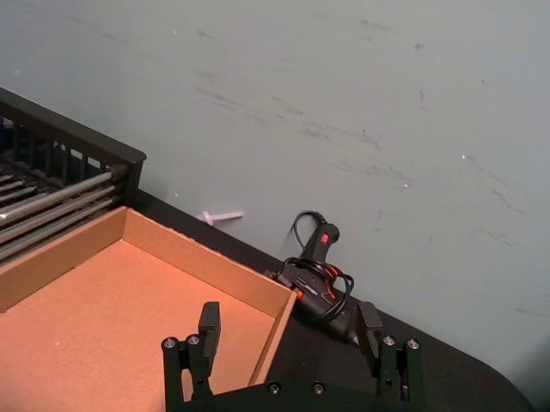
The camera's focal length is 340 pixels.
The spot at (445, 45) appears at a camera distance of 31.2 cm.
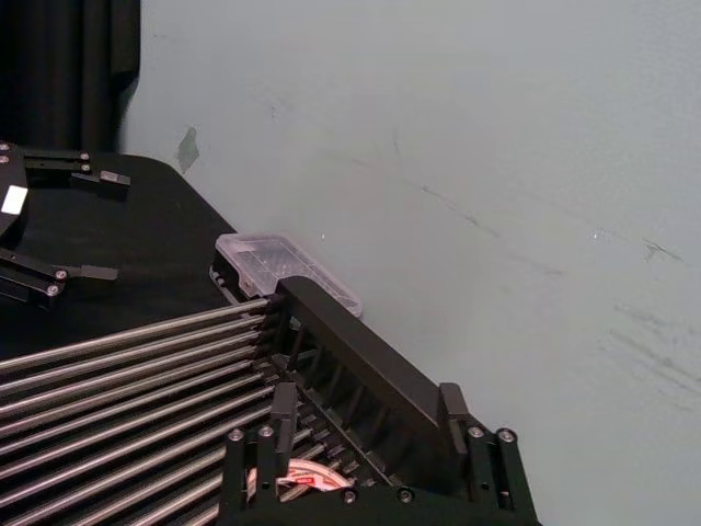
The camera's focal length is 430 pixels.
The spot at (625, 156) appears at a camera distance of 27.2 cm.
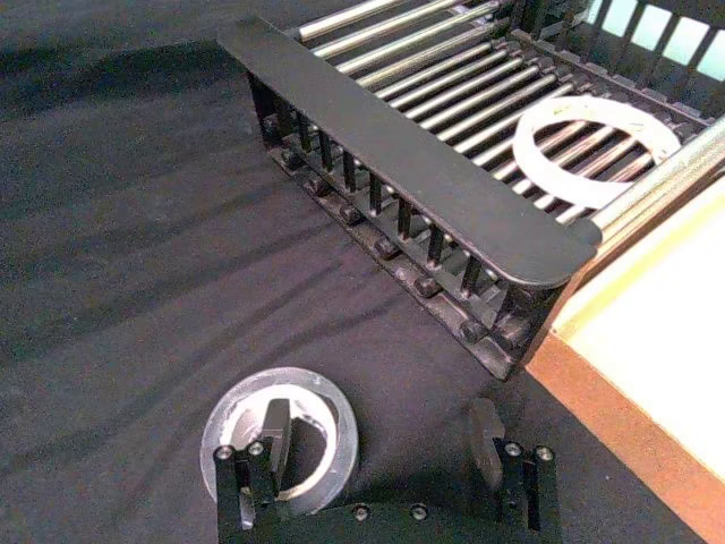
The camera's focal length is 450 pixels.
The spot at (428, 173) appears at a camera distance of 15.9 cm.
